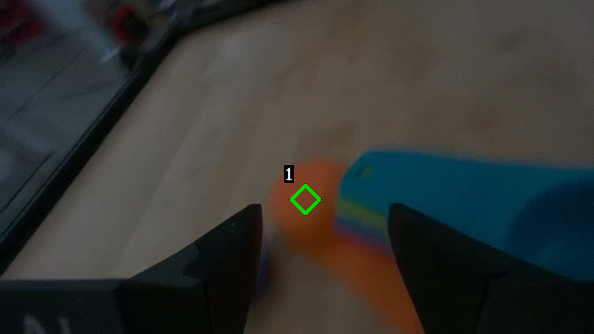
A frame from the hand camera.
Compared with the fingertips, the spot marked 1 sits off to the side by 0.7 cm to the left.
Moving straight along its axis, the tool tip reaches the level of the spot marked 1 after 6.7 cm.
